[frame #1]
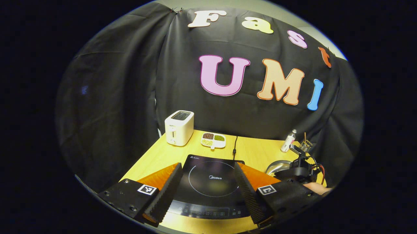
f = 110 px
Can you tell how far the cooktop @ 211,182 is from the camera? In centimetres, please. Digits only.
30.5

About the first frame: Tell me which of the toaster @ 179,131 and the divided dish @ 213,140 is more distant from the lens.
divided dish

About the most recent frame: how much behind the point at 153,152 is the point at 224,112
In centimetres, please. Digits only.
24.3

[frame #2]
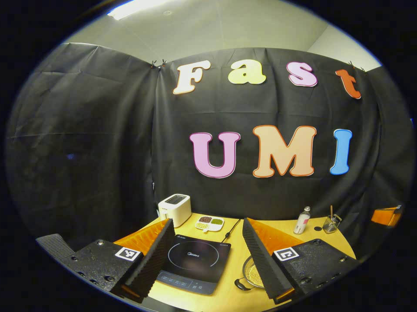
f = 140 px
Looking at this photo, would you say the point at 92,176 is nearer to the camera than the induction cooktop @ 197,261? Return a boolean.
false

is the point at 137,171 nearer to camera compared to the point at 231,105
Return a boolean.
false

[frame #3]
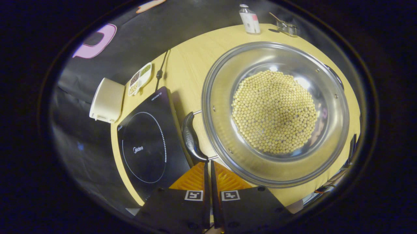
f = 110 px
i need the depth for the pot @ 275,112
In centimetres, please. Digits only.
17.5

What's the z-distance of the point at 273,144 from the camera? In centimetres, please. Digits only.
16.4

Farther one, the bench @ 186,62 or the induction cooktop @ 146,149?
bench

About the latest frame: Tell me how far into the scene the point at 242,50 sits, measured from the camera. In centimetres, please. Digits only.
16.1

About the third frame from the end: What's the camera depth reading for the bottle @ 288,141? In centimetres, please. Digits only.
49.7

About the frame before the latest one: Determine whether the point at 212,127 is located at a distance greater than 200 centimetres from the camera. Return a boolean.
false

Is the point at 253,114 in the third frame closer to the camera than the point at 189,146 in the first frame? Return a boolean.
true

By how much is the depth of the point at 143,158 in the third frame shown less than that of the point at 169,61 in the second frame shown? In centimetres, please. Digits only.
70.0

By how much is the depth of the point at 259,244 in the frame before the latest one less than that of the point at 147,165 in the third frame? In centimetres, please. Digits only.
10.8

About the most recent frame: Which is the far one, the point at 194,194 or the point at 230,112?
point at 230,112

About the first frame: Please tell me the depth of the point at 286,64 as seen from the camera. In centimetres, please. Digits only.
45.4

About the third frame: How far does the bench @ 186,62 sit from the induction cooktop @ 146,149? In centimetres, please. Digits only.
32.5

